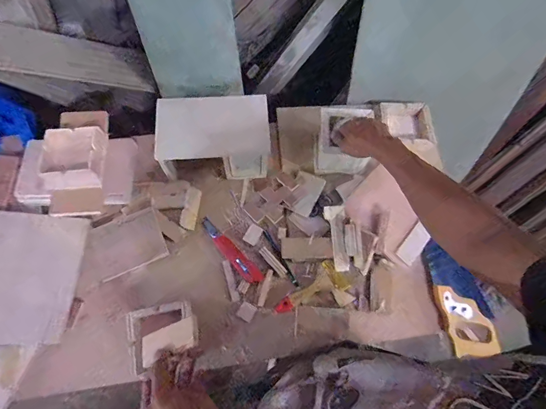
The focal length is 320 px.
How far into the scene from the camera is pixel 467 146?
31.05 inches

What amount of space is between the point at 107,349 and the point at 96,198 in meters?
0.293

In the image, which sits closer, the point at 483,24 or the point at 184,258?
the point at 483,24

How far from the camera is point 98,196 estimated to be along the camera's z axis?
0.659 meters

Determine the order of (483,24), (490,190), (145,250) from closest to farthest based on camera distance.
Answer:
(483,24) → (145,250) → (490,190)

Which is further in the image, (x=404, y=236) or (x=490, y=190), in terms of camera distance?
(x=490, y=190)

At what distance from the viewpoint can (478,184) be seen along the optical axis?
86.6 centimetres

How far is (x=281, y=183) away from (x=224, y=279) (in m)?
0.244

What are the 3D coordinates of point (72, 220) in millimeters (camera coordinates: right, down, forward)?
(-412, 34, 663)

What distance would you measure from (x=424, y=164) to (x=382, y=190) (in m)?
0.195

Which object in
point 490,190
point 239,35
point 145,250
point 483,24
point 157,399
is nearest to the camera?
point 157,399

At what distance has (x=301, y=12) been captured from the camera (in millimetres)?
909

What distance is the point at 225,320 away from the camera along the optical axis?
635mm

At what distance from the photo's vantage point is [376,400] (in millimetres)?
286

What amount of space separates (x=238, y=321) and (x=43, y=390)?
35.8cm

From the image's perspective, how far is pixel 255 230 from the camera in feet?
2.285

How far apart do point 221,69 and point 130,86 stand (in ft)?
0.818

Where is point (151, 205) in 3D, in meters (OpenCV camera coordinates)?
(-0.268, 0.002, 0.710)

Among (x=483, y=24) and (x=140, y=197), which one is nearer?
(x=483, y=24)

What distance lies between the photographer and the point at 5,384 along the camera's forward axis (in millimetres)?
569

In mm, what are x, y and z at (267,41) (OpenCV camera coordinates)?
(-18, -508, 1007)

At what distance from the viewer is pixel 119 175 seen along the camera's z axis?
70.7cm

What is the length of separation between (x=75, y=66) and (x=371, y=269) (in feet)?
2.770
